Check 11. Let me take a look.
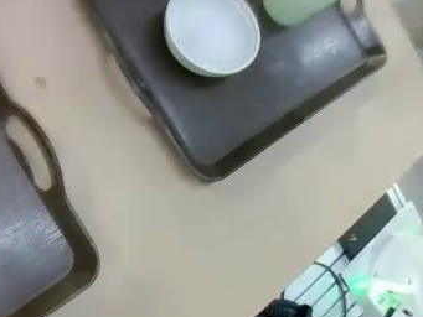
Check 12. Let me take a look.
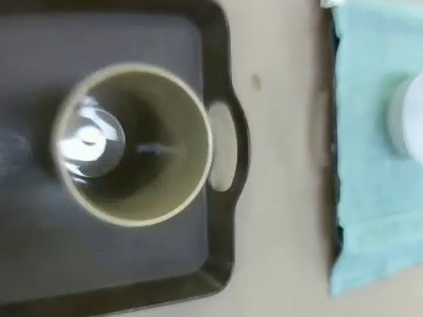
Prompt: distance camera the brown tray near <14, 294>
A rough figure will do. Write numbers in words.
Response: three hundred sixty-six millimetres

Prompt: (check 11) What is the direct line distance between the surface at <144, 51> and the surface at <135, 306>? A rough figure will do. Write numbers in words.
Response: two hundred eighty-seven millimetres

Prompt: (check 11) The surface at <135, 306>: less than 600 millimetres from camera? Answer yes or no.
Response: yes

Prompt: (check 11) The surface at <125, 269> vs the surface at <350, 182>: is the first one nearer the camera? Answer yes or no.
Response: yes

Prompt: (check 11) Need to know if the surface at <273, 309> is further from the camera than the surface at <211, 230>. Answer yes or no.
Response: yes

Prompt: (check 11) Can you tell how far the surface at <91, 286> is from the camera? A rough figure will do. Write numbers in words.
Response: four hundred thirty-eight millimetres

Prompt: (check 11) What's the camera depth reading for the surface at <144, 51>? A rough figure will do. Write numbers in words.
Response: five hundred eleven millimetres

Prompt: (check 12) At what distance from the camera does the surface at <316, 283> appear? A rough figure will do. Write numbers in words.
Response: five hundred fifteen millimetres

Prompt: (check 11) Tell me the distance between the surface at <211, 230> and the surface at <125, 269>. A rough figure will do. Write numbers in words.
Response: one hundred nine millimetres

